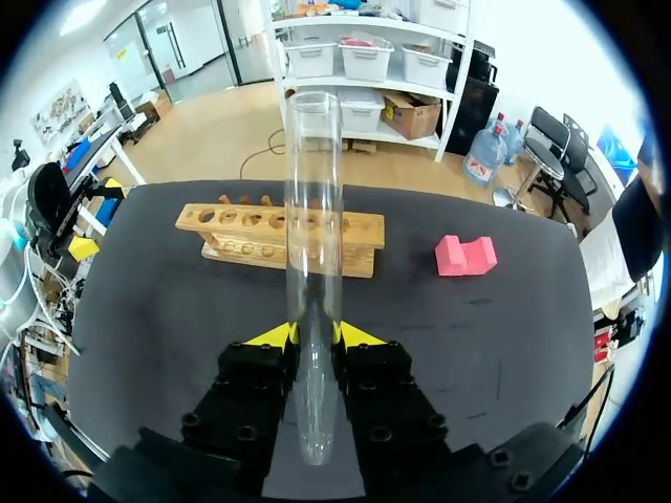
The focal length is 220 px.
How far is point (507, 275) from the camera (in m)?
0.255
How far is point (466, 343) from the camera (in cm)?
21.8
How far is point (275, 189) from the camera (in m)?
0.356
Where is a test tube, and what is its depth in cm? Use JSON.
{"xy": [312, 191], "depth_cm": 9.0}
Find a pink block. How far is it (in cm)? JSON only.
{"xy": [469, 259], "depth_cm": 25.5}
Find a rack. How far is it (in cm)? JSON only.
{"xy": [285, 81], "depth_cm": 108.6}
